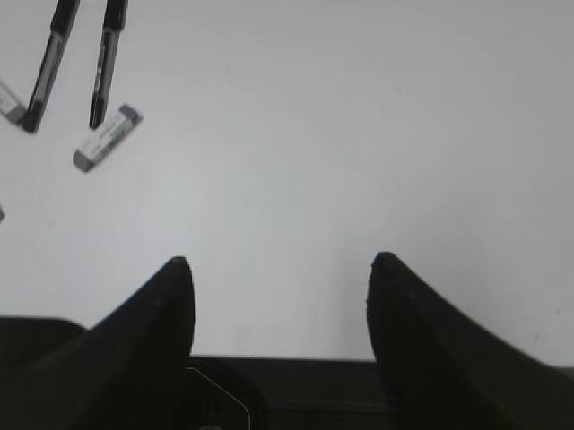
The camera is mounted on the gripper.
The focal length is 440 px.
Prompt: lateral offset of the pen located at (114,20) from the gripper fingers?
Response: 13.4 centimeters to the left.

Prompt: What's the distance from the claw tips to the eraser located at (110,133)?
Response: Approx. 26.8 centimeters.

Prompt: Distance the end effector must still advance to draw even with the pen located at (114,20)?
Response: Approx. 29.6 centimeters.

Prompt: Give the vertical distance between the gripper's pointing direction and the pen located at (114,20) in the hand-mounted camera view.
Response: 5.6 centimeters up.

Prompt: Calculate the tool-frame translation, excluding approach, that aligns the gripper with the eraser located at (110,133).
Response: 12.9 centimeters to the left, 2.2 centimeters down.

